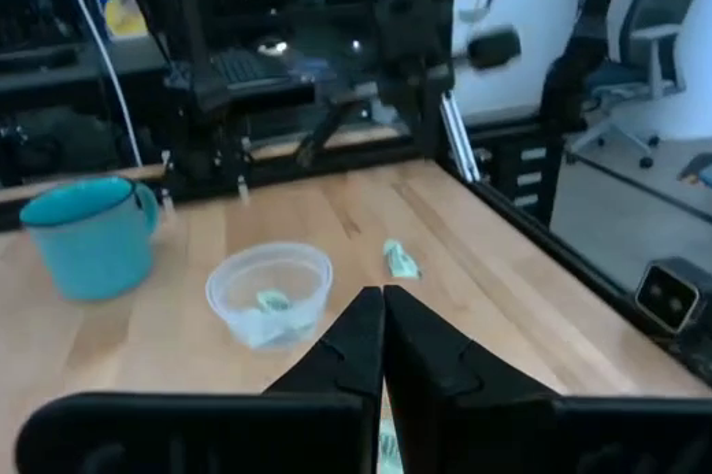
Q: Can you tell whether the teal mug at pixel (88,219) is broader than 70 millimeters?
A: yep
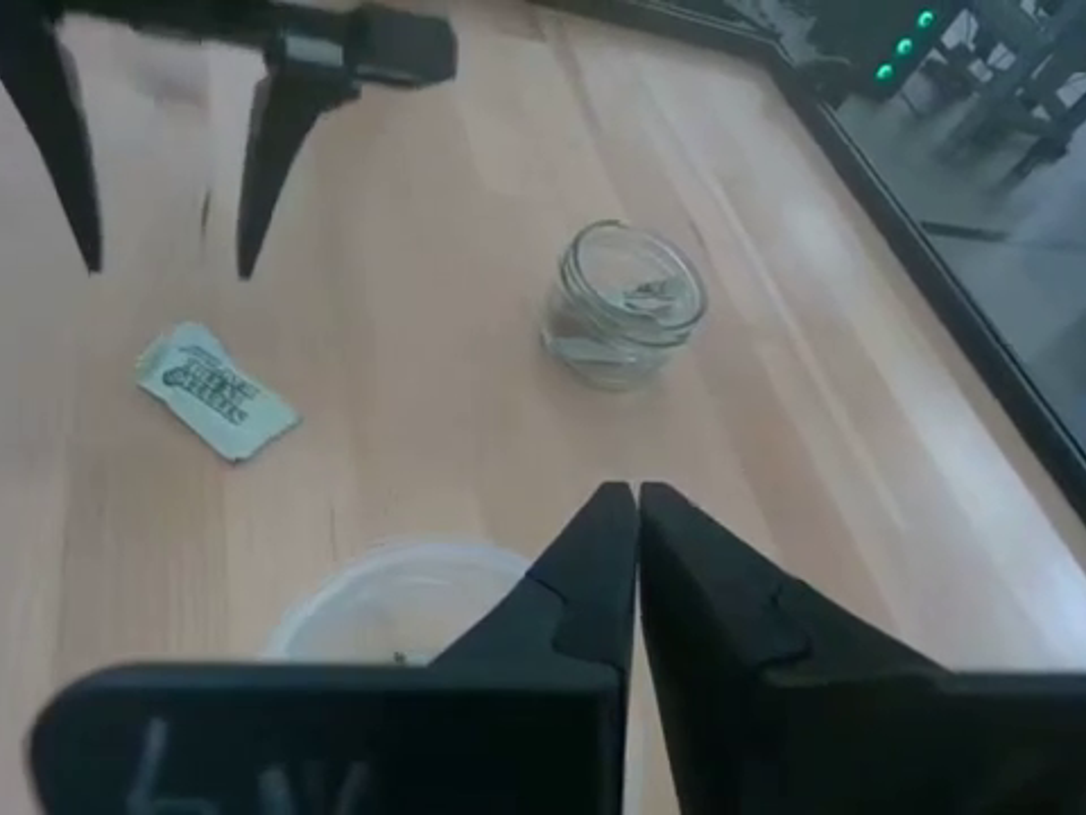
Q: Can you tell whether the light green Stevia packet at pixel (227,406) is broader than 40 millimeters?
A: nope
